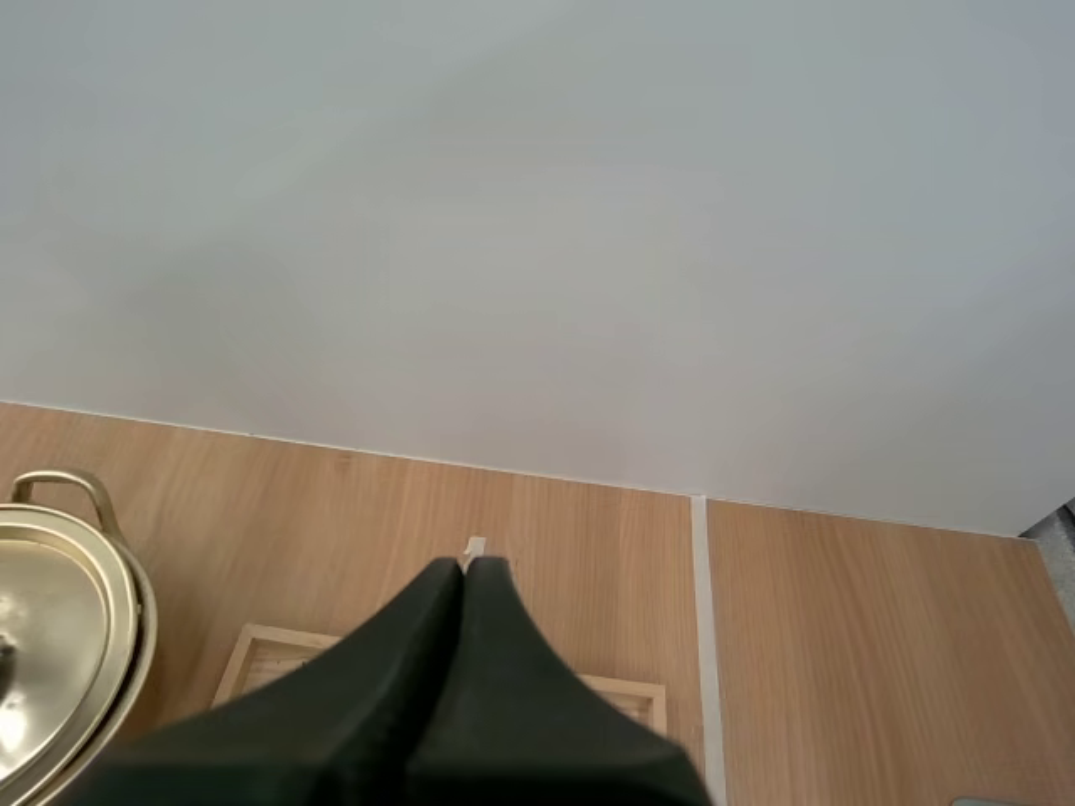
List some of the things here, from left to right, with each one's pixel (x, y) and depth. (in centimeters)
gold metal pot: [79, 620]; 34.0 cm
wooden tray: [261, 655]; 39.6 cm

